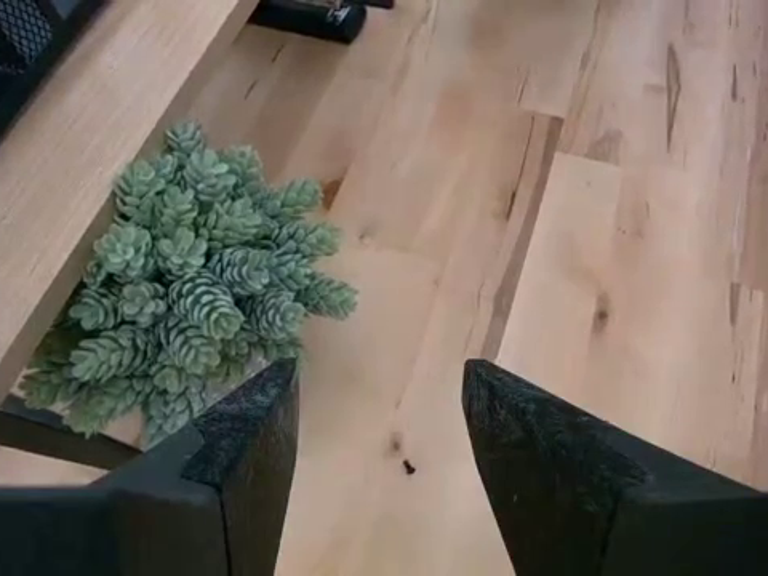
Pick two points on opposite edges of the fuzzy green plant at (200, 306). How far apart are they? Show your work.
Physical size ~ 8.9 cm
Edge pixels: (93, 256), (298, 353)
Apparent size = sqrt((298 - 93)**2 + (353 - 256)**2) = 227 px
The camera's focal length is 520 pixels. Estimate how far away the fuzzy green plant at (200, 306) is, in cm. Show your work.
Distance from the camera = focal length * physical size / apparent size = 520 * 8.9 / 227 = 20.4 cm
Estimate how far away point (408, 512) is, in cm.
26.9
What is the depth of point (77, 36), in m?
0.228
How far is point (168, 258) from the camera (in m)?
0.190
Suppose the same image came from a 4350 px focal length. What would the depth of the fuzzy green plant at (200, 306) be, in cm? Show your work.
Distance from the camera = focal length * physical size / apparent size = 4350 * 8.9 / 227 = 170.6 cm
